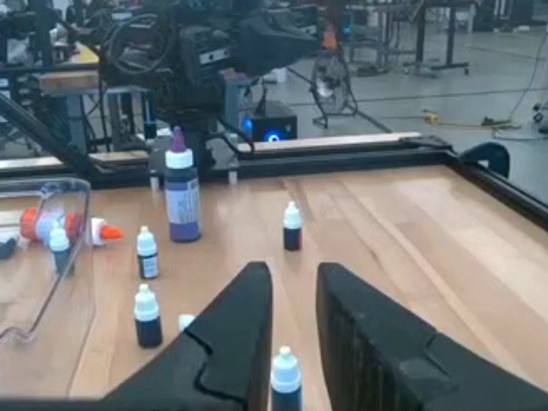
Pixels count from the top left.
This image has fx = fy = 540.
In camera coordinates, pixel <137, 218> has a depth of 645 millimetres.
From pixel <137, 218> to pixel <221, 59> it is 215 millimetres.
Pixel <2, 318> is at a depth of 444 millimetres.
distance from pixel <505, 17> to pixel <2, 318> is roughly 5041 millimetres
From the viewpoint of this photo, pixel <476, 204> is 660 millimetres away.
